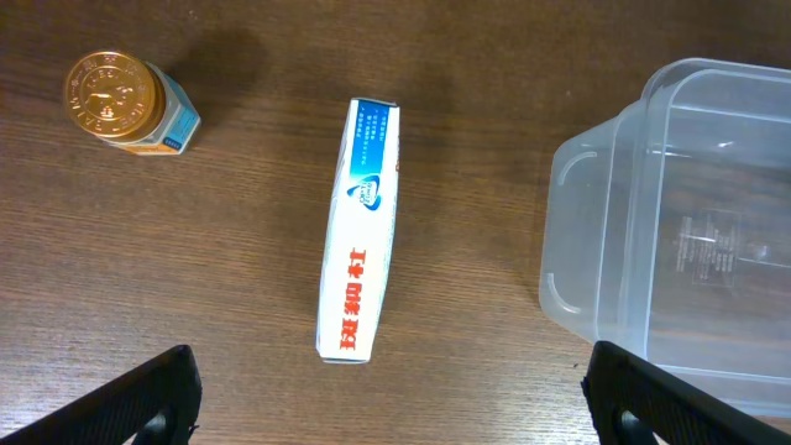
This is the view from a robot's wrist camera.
**From the spot where the gripper fingertips meet, where is the gold lid? I want three numbers in centimeters, along the camera axes x right, y down, z forward.**
(-12.3, -9.2, 7.8)

